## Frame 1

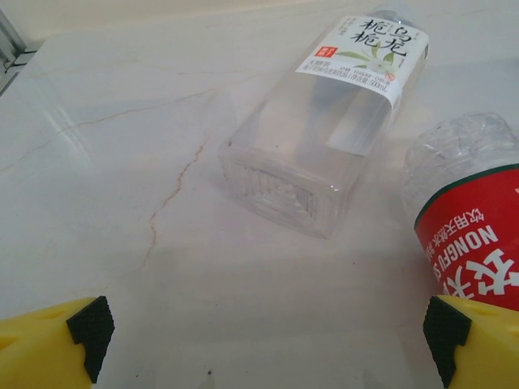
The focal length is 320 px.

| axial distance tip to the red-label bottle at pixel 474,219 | 3 centimeters. |
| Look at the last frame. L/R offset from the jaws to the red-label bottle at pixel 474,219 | Right: 7 centimeters. |
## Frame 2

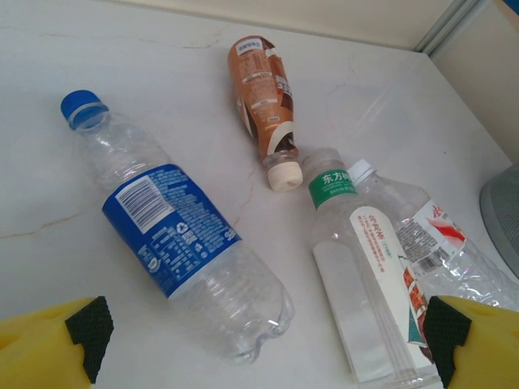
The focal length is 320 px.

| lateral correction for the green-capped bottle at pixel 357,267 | Right. |
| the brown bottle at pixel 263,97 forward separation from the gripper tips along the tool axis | 25 centimeters. |
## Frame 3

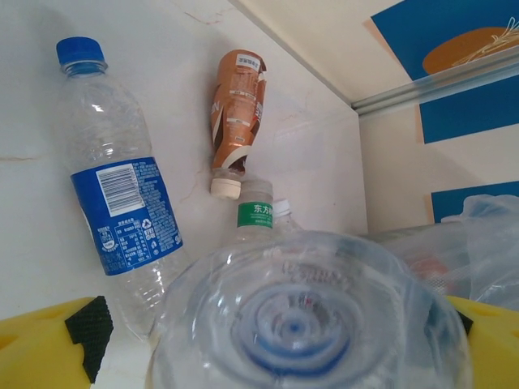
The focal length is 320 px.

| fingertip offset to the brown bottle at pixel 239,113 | Left: 3 centimeters, up: 0 centimeters, forward: 28 centimeters. |
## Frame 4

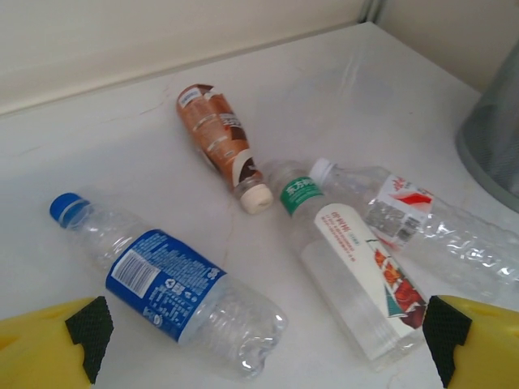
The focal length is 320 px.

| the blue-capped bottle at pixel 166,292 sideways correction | Left: 7 centimeters. |
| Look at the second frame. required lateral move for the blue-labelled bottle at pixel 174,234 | Left. |
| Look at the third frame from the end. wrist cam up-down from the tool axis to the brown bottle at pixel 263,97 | Up: 2 centimeters. |
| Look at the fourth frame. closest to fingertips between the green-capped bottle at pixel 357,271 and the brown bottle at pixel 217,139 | The green-capped bottle. |
